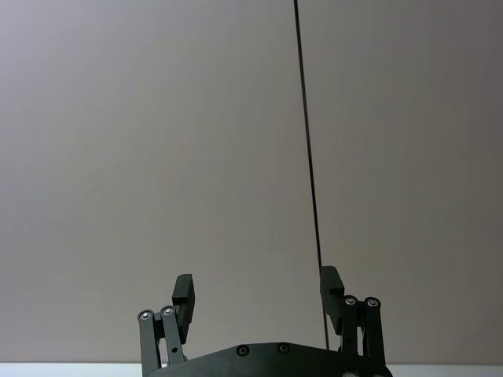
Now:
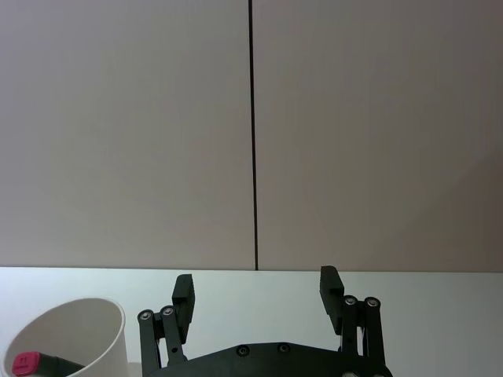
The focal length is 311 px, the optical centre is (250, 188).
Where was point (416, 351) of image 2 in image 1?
out of view
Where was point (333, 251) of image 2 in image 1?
[412, 344]
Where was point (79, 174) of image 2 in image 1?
[152, 276]
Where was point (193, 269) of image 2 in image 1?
hidden
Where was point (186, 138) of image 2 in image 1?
[251, 238]
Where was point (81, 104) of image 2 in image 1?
[154, 214]
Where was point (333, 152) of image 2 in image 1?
[401, 243]
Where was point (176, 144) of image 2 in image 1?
[242, 244]
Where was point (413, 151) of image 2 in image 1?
[490, 237]
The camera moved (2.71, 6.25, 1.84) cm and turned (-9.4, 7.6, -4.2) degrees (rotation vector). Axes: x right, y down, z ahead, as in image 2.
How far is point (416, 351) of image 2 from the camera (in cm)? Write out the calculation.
In image 1: out of view, so can't triangulate
Depth by eye ≈ 35.7 cm
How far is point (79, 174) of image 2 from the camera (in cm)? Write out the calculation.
In image 1: (152, 276)
Lens distortion: small
With the camera's turn undone = (152, 276) rotated by (9.4, -7.6, 4.2) degrees = (104, 217)
Parallax in y = 217 − 174 = 43 px
Pixels from centre = 217 − 188 = 29 px
Depth = (focal length × move down − pixels from centre × move ahead) / parallax = (311 × 6.25 − 29 × 1.84) / 43 = (1943.75 − 53.36) / 43 = 1890.39 / 43 = 44.0 cm
